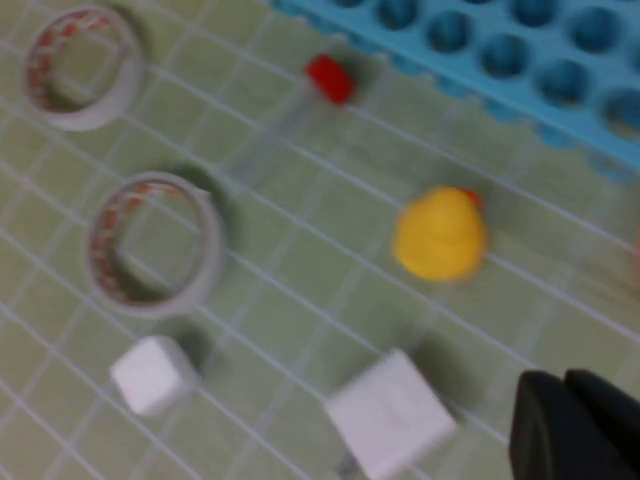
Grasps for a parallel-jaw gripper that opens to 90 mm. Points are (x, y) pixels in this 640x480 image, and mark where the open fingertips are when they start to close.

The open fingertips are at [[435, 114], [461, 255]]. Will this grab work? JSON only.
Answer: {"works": false, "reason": "finger_hits_object"}

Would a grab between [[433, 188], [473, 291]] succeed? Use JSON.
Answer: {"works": true}

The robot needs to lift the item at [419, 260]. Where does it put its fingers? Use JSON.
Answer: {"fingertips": [[378, 256], [502, 227]]}

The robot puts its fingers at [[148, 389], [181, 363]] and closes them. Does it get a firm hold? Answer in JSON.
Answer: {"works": false, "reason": "too_narrow"}

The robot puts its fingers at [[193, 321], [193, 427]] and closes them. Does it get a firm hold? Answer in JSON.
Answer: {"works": false, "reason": "slips"}

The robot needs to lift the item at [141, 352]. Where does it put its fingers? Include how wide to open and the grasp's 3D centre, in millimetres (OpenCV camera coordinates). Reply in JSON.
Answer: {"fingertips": [[126, 408], [203, 344]], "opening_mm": 60, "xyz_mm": [-88, 77, 361]}

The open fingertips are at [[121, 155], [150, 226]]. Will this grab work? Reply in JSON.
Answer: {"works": true}

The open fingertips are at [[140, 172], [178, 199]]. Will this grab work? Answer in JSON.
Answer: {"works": false, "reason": "finger_hits_object"}

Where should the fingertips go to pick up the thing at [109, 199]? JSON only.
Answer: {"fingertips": [[115, 326], [138, 281]]}

